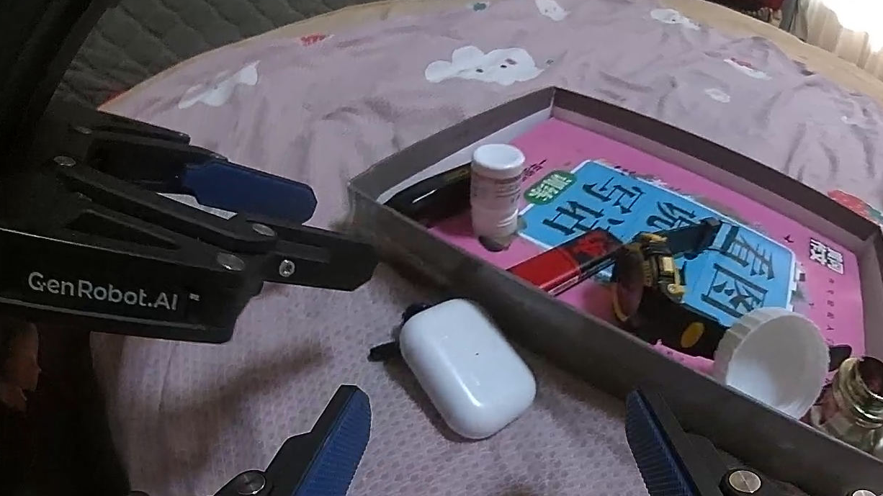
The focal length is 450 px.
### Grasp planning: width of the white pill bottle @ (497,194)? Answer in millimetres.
26 mm

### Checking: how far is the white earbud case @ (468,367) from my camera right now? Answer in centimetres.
17.3 cm

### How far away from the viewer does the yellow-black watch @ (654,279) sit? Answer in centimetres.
17.0 cm

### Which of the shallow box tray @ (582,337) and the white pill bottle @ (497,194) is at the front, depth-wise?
The shallow box tray

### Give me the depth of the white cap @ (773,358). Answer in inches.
5.7 in

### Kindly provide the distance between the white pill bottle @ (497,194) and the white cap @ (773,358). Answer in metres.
0.150 m

